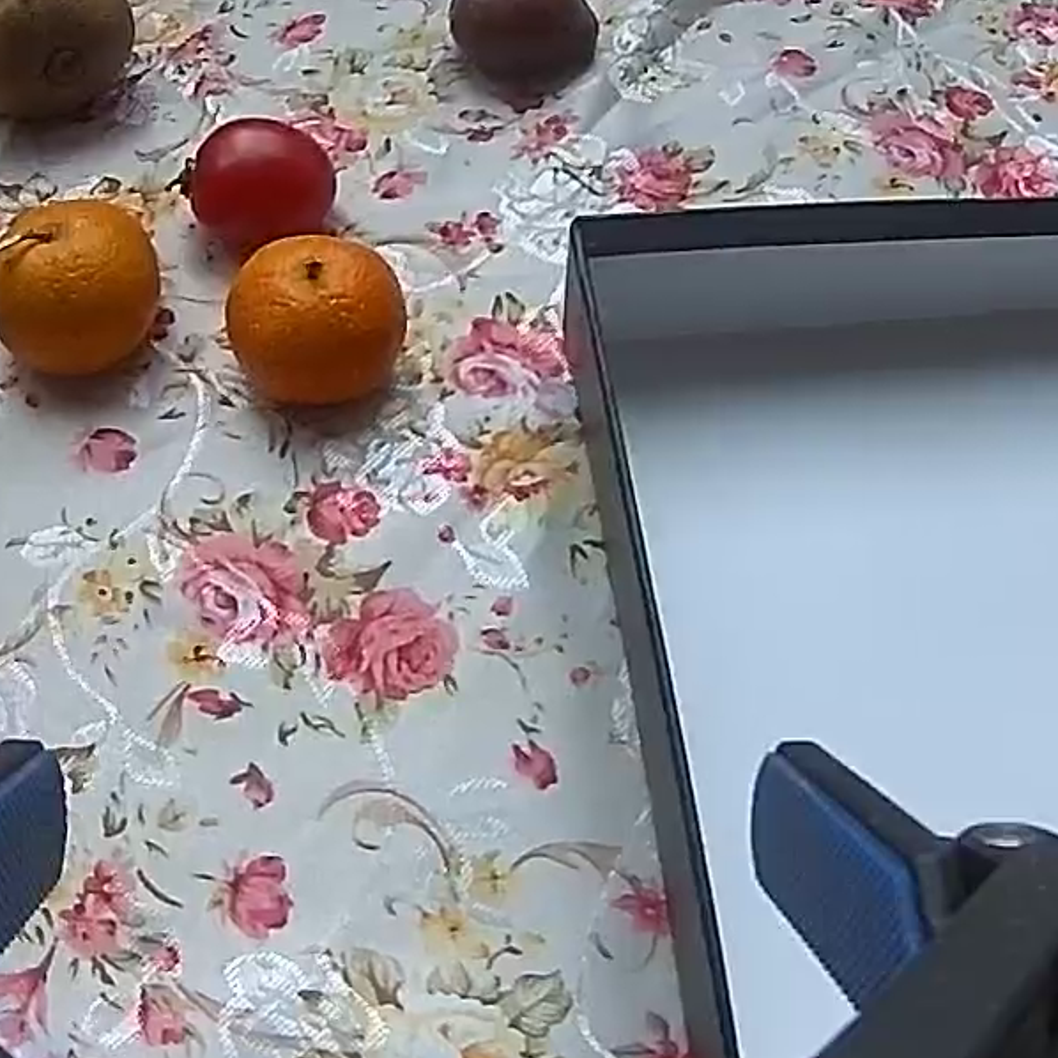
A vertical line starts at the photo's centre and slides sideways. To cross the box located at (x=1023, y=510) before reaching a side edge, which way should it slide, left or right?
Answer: right
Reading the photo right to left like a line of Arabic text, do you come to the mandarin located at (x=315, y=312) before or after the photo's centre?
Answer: after
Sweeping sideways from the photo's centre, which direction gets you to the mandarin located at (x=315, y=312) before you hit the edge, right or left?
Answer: left
